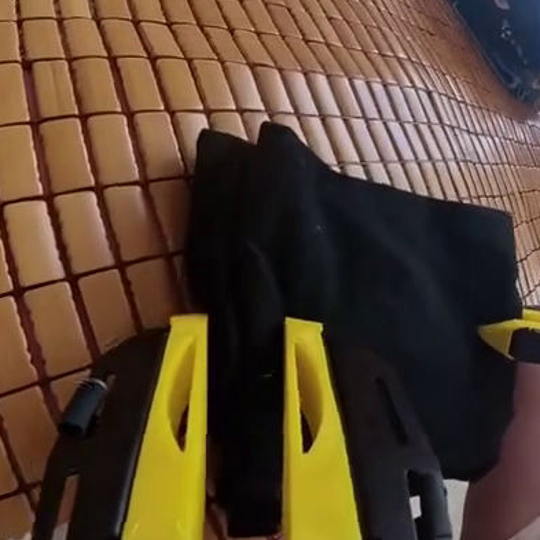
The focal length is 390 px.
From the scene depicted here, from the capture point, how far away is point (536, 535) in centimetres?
31.2

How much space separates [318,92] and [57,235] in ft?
0.872

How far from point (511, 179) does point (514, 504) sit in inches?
19.42

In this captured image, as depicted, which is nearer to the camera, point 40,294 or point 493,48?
point 40,294

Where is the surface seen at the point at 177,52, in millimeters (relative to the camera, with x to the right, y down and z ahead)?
(-69, -170, 273)

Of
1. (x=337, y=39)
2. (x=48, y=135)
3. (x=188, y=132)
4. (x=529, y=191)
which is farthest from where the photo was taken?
(x=529, y=191)

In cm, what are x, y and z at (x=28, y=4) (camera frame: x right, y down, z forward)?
(-17.2, -20.1, 21.5)

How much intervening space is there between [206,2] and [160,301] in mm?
282

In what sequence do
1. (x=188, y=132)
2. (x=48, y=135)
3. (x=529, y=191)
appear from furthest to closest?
(x=529, y=191)
(x=188, y=132)
(x=48, y=135)

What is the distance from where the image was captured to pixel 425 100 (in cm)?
45.8

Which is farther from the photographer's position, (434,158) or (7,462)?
(434,158)

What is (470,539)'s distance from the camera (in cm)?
37.9

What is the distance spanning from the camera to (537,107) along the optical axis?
78.4 centimetres

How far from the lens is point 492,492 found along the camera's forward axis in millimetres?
410

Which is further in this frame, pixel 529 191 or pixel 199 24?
pixel 529 191

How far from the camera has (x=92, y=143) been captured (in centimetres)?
21.7

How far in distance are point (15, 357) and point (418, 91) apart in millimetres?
509

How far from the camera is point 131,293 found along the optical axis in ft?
0.686

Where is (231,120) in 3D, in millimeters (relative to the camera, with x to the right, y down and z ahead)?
(-28, -112, 280)

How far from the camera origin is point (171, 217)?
23.3 cm

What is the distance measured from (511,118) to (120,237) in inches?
30.93

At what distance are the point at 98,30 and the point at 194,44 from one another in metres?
0.077

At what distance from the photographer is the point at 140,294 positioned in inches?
8.32
